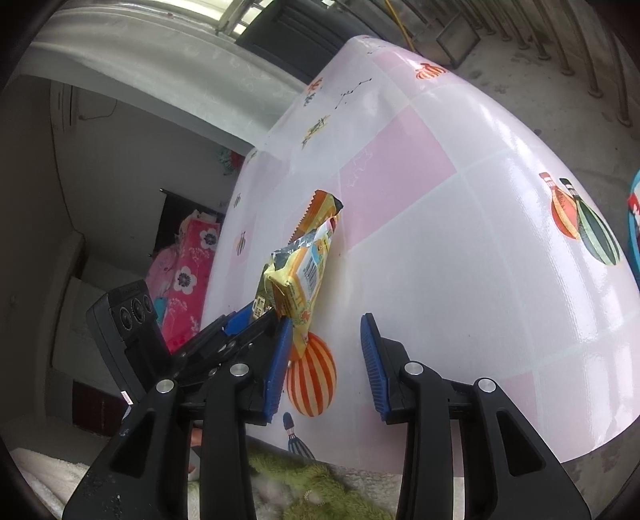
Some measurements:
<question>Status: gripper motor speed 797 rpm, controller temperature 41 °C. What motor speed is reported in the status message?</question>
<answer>The reported gripper motor speed is 797 rpm.</answer>
<question>Given the point at (430, 90) and the point at (145, 375), return the one closer to the camera.</question>
<answer>The point at (145, 375).</answer>
<question>Please tell me the depth of the wrapper near (308, 260) as seen from the camera. Answer in cm.</question>
<answer>13.3cm.</answer>
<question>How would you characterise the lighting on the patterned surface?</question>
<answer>Bright, with glossy reflections.</answer>
<question>Determine the distance from the point at (145, 375) to the wrapper near (308, 260). Answer in cm.</question>
<answer>13.9cm.</answer>
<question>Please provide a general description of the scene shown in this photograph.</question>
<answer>A black gripper with blue-edged fingers is positioned over a glossy surface covered in pale pink and white squares with colourful printed motifs. A crumpled, shiny, mostly yellow wrapper is by the left finger. A room with pale walls and a pink floral item is visible to the left, and a grey floor with a row of bars is visible at the upper right.</answer>
<question>So how far is the point at (309, 169) from the point at (209, 222)? Answer in cm.</question>
<answer>237.7cm.</answer>
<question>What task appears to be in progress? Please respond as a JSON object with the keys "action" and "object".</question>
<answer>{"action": "picking up or putting down", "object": "crumpled yellow wrapper"}</answer>
